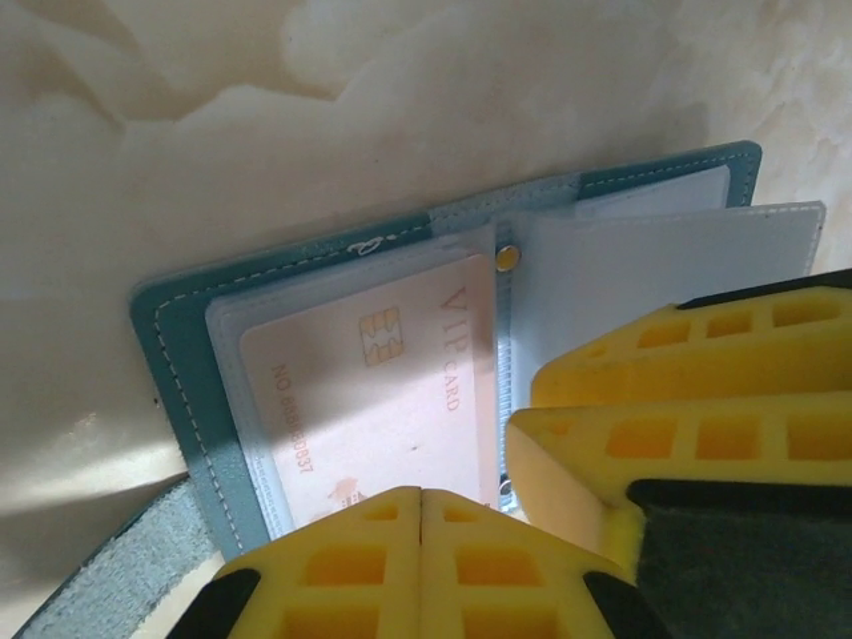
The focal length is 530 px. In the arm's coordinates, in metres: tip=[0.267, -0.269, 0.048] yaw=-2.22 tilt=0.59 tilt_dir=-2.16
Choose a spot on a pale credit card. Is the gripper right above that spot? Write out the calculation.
Pale credit card: pixel (370, 382)
Spot straight below the gripper: (355, 440)
Error right in the image ~ 0.004 m
Error up in the image ~ 0.013 m
Image right, in the arm's axes = (cos(yaw), sin(yaw)) = (cos(-2.22), sin(-2.22)) = (-0.605, -0.797)
Image up, in the arm's axes = (-sin(yaw), cos(yaw)) = (0.797, -0.605)
Move = error right * image right + error up * image up = 0.004 * (-0.605, -0.797) + 0.013 * (0.797, -0.605) = (0.008, -0.011) m
Goal = tip + move = (0.267, -0.269) + (0.008, -0.011) = (0.275, -0.280) m
Length of the move = sqrt(0.008**2 + (-0.011)**2) = 0.014 m
Lined up (within 0.02 m)? 0.014 < 0.02, so yes
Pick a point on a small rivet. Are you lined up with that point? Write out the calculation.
Small rivet: pixel (507, 258)
Spot straight below the gripper: (355, 440)
Error right in the image ~ 0.042 m
Error up in the image ~ 0.033 m
Image right, in the arm's axes = (cos(yaw), sin(yaw)) = (cos(-2.22), sin(-2.22)) = (-0.605, -0.797)
Image up, in the arm's axes = (-sin(yaw), cos(yaw)) = (0.797, -0.605)
Move = error right * image right + error up * image up = 0.042 * (-0.605, -0.797) + 0.033 * (0.797, -0.605) = (0.001, -0.053) m
Goal = tip + move = (0.267, -0.269) + (0.001, -0.053) = (0.268, -0.322) m
Length of the move = sqrt(0.001**2 + (-0.053)**2) = 0.053 m
Lined up (within 0.02 m)? 0.053 >= 0.02, so no
